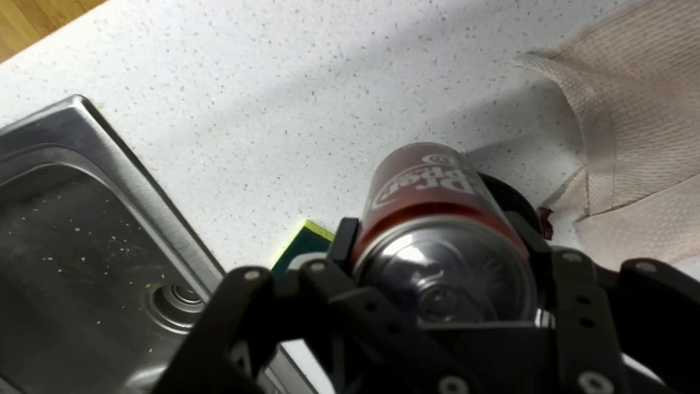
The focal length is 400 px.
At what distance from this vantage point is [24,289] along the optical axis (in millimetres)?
454

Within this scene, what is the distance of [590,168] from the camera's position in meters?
0.30

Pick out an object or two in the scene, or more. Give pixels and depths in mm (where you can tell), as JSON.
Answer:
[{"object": "bowl", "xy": [505, 198]}, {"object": "can", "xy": [423, 183], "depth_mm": 143}]

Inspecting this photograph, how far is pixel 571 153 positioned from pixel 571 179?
0.02m

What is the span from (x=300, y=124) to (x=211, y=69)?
0.251ft

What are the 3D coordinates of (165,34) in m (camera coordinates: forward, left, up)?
(0.290, 0.136, 0.118)

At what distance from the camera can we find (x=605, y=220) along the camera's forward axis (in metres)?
0.32

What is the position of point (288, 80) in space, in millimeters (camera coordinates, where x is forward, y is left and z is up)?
(299, 48, 87)

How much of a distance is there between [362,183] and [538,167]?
0.14 meters

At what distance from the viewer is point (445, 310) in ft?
0.39

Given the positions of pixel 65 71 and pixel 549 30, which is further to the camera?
pixel 65 71

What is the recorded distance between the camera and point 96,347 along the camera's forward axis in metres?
0.54

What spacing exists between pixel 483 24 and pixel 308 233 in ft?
0.70

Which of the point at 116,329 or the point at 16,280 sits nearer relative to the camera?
the point at 16,280

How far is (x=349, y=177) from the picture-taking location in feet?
1.10

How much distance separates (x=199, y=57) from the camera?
0.972 feet

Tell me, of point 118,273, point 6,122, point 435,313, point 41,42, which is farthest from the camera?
point 118,273

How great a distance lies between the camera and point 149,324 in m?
0.51
